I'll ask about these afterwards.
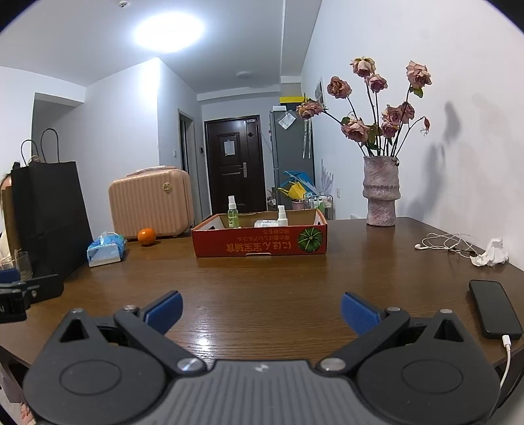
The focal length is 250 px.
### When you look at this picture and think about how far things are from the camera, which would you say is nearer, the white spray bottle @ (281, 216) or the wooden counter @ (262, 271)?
The wooden counter.

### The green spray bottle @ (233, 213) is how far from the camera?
751 mm.

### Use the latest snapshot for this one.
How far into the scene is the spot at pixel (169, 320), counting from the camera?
120 mm.

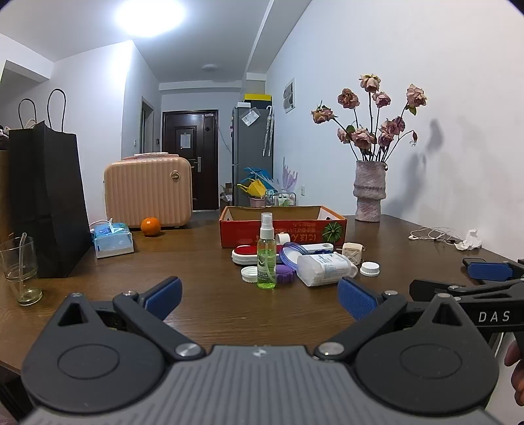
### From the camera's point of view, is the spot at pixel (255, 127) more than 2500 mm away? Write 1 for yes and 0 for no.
1

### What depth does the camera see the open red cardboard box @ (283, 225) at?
605 mm.

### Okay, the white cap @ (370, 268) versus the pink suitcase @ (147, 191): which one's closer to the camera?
The white cap.

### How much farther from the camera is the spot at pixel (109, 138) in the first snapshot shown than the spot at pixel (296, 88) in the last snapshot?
419 mm.

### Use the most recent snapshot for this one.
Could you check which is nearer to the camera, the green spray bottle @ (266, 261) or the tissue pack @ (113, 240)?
The green spray bottle.

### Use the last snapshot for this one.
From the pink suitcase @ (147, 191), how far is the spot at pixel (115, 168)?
140 mm.

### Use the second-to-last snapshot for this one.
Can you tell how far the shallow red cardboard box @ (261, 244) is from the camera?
570 mm.

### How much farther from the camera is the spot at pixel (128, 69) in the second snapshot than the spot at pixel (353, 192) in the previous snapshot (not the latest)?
696 mm.

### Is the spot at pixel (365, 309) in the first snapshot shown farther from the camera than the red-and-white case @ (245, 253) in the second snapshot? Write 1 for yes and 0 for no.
0

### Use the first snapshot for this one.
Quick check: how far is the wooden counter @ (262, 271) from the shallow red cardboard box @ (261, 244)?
94 mm.

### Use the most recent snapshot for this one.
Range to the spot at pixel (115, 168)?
692 mm.

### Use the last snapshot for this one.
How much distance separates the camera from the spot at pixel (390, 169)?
1036 mm.

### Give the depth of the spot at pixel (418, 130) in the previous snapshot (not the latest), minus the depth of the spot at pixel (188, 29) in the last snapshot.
-1551 mm.

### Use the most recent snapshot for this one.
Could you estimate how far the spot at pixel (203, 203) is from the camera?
5048 mm.

